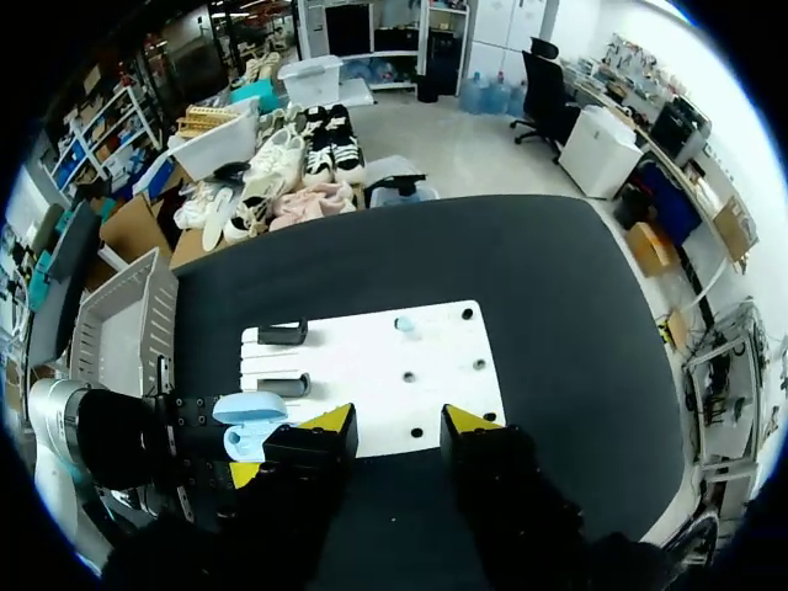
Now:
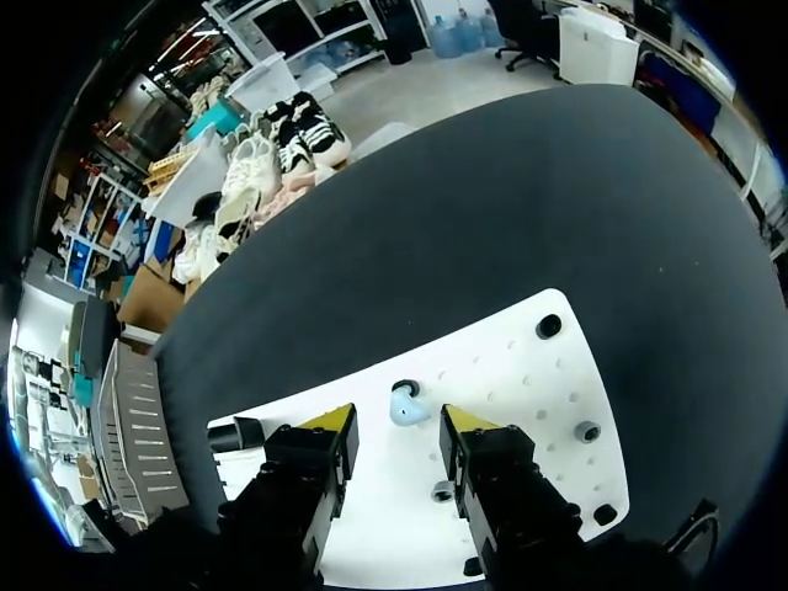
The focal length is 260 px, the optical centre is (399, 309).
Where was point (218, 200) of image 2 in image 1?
[243, 169]
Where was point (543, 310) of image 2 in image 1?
[466, 307]
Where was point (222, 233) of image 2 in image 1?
[246, 202]
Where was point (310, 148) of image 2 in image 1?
[337, 162]
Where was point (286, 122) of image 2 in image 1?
[320, 128]
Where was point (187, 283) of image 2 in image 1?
[185, 230]
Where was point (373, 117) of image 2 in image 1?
[383, 143]
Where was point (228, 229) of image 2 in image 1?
[252, 201]
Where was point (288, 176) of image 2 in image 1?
[311, 178]
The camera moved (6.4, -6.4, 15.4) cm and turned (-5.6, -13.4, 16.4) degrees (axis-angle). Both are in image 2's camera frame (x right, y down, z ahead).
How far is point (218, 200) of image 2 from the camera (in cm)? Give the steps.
Same point in image 1: (243, 169)
Lens distortion: too large to triangulate
Depth by eye ≈ 58.5 cm
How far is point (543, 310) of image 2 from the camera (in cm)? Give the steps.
Same point in image 1: (466, 307)
Lens distortion: too large to triangulate
Depth by eye ≈ 12.5 cm
